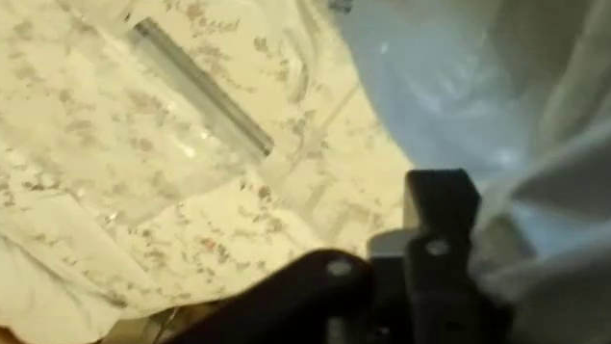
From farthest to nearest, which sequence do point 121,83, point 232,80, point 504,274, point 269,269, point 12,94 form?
point 269,269
point 12,94
point 121,83
point 232,80
point 504,274

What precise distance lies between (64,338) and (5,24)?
0.954m

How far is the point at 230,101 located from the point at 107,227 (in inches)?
36.31

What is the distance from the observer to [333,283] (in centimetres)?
11.6

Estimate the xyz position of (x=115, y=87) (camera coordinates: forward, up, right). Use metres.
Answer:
(0.960, 0.116, -0.258)

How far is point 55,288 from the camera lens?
156.4 cm

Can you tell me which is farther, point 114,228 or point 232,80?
point 114,228

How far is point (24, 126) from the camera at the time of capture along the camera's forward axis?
1141mm

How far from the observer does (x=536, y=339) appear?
105 millimetres

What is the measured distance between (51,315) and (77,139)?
0.659m

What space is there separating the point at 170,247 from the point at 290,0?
37.15 inches

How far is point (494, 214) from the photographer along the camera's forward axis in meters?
0.131

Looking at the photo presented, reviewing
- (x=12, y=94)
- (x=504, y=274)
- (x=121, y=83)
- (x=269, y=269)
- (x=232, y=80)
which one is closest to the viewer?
(x=504, y=274)

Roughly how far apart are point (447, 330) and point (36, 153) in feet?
3.935

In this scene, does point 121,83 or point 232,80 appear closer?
point 232,80

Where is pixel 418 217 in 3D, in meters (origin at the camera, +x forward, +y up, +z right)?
(0.147, -0.009, 0.023)

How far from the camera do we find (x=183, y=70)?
467mm

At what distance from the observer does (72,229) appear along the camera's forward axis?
1.386 meters

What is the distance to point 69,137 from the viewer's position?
3.665 ft

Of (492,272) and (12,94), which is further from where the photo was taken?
(12,94)

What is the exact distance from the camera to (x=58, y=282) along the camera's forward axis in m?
1.563

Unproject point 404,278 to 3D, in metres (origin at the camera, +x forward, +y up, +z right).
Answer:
(0.124, -0.019, 0.017)

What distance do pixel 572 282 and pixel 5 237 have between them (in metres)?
1.526
